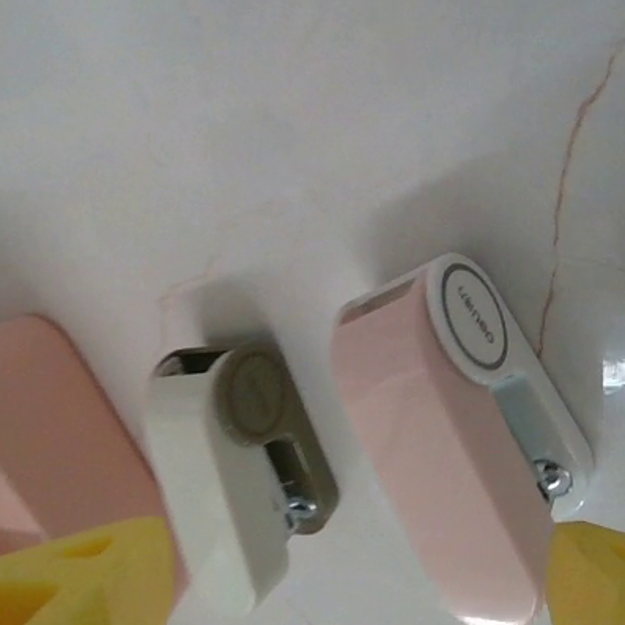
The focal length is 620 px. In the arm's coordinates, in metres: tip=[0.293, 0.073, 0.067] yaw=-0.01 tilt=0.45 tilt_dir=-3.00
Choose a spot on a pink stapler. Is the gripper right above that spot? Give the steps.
Pink stapler: at (468, 430)
Going straight down, the gripper lands at: (413, 458)
Gap right in the picture ≈ 0.008 m
Gap up in the picture ≈ 0.007 m
Picture right, in the arm's axes = (cos(yaw), sin(yaw)) = (cos(-0.01), sin(-0.01)) = (1.000, -0.010)
Picture up, in the arm's axes = (-sin(yaw), cos(yaw)) = (0.010, 1.000)
Move = gap right × picture right + gap up × picture up = 0.008 × (1.000, -0.010) + 0.007 × (0.010, 1.000) = (0.008, 0.007) m
New position = tip + move = (0.293, 0.073) + (0.008, 0.007) = (0.301, 0.080) m
Length of the move = √(0.008² + 0.007²) = 0.011 m
Lined up (within 0.02 m)? 0.011 < 0.02, so yes
